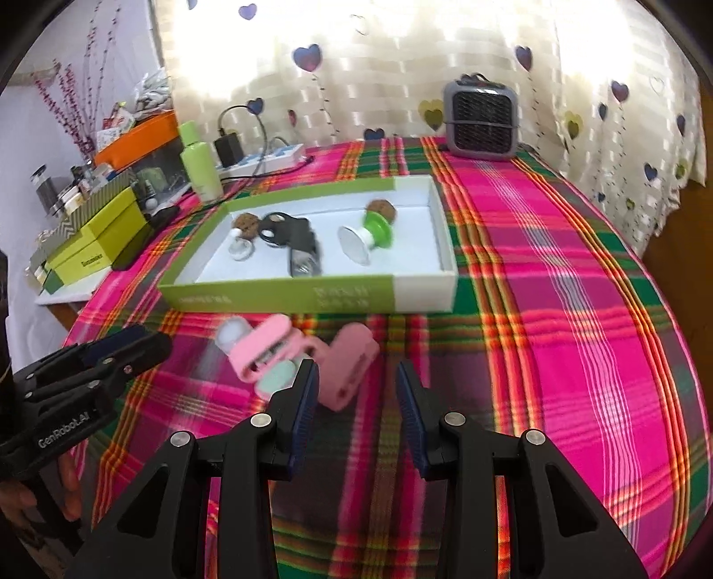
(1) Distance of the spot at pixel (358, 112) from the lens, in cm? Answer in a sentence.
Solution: From where the picture was taken, the spot at pixel (358, 112) is about 48.0 centimetres away.
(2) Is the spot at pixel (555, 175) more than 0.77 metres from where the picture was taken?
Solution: no
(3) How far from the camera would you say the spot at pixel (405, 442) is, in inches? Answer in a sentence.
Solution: In camera coordinates, the spot at pixel (405, 442) has a depth of 4.9 inches.
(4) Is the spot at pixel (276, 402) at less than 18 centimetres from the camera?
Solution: yes
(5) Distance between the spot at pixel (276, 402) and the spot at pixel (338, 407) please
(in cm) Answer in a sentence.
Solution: A string stretched from the spot at pixel (276, 402) to the spot at pixel (338, 407) would measure 5.2 centimetres.
